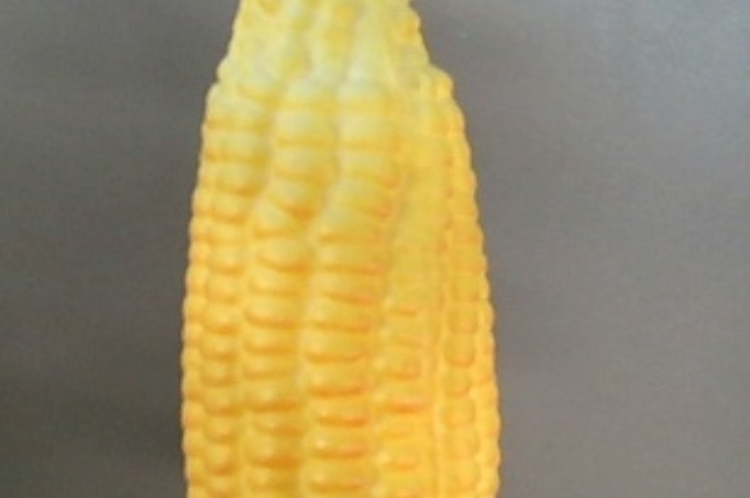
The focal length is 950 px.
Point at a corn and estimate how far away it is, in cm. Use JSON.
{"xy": [338, 313], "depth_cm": 11.6}
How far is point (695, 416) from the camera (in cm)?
31.8
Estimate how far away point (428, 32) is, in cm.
29.6
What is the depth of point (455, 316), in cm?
12.4
